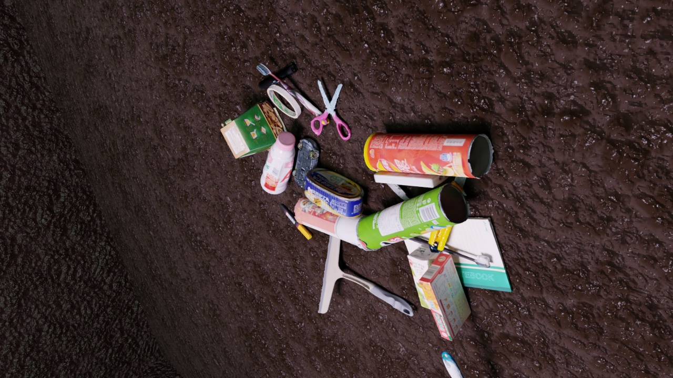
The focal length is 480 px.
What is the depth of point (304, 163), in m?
1.065
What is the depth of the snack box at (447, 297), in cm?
90.0
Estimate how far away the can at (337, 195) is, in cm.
102.8
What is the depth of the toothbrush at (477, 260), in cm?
89.3
